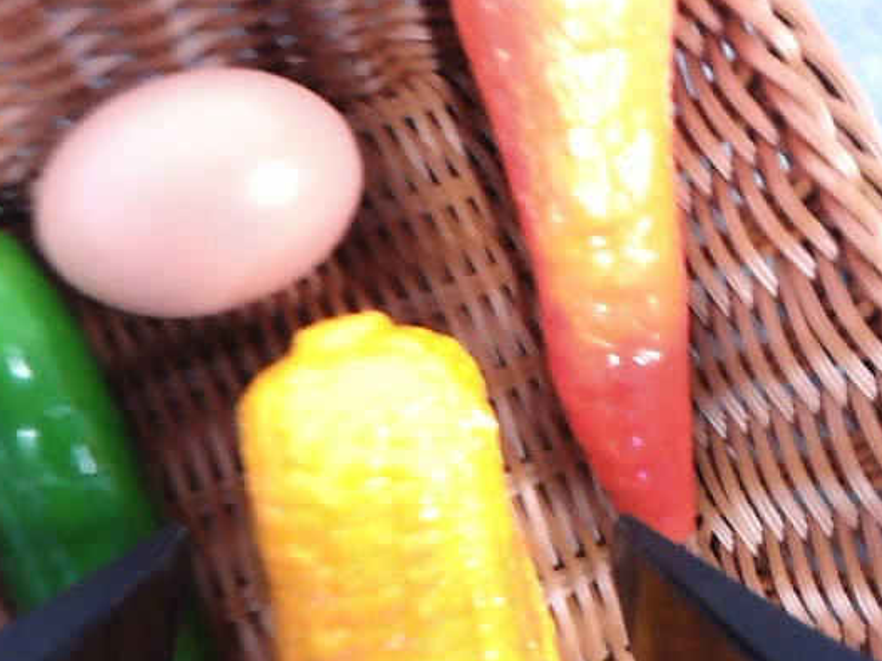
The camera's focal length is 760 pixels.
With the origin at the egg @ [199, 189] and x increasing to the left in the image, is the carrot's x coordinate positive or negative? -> negative
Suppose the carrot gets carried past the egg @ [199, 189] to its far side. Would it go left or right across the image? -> left
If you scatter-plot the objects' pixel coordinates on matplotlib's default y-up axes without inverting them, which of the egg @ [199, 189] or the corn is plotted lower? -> the egg
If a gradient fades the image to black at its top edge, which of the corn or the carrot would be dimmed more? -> the carrot
